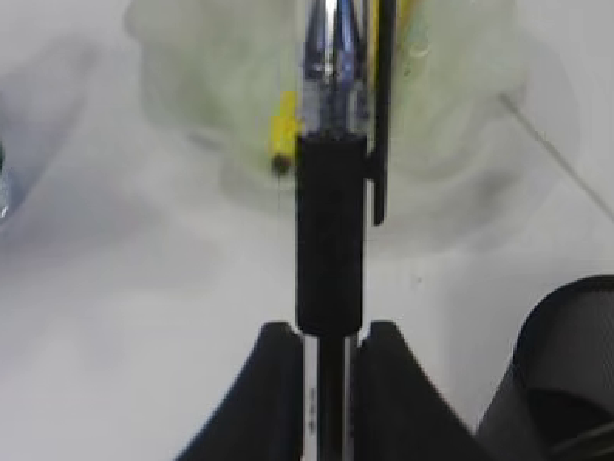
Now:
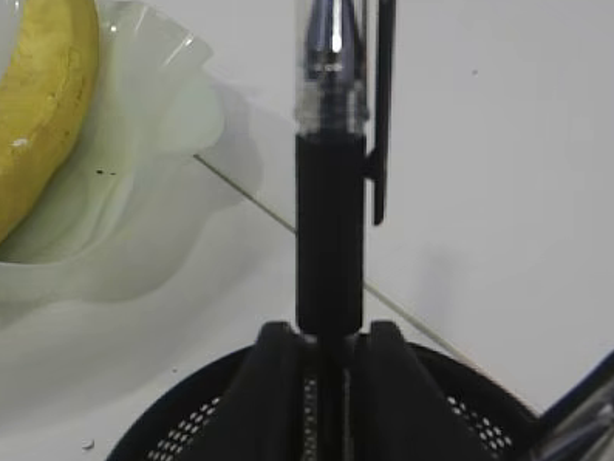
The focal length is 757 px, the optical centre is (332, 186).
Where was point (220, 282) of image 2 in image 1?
[499, 180]
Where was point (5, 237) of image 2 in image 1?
hidden
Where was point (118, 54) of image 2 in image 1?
out of view
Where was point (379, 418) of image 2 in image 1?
on the gripper
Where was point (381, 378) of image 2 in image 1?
on the gripper
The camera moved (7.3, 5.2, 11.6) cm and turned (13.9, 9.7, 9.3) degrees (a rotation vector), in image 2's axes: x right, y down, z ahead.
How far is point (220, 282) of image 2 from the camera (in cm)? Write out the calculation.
In image 1: (499, 180)
Lens distortion: small
Corrected for the turn = (499, 180) rotated by (-13.9, -9.7, -9.3) degrees = (382, 348)
Shift in x = 382 - 220 = 162 px
Pixels from centre = 382 - 332 = 50 px
Depth = (focal length · move right - pixels from centre · move ahead) / shift = (757 · 7.3 - 50 · 11.6) / 162 = (5526.1 - 580) / 162 = 4946.1 / 162 = 30.5 cm
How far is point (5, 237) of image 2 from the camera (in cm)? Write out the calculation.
In image 1: hidden, so can't triangulate
Depth ≈ 30.9 cm
